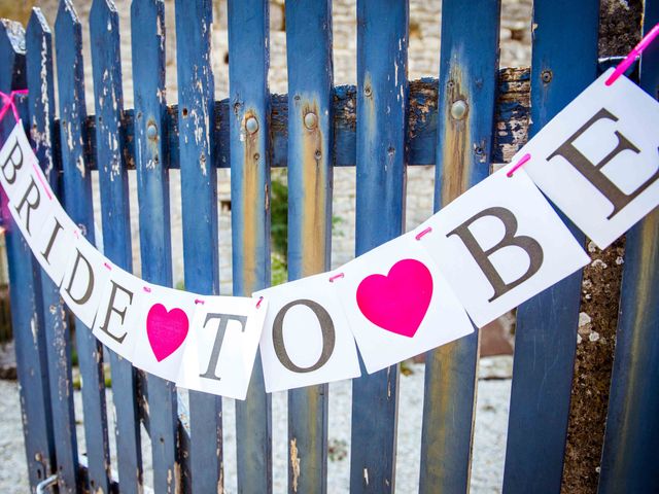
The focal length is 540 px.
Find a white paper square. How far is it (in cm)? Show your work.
Position in the image: (491, 237)
Endpoints: (431, 255), (569, 235)
Apparent span = √((569 − 431)² + (255 − 235)²) = 139 px
True span ≈ 14.5 cm
Distance = focal length × true span ÷ apparent span = 540 × 14.5 ÷ 139 = 56.3 cm
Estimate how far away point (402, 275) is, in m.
0.605
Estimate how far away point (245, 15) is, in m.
0.693
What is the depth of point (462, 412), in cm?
65.2
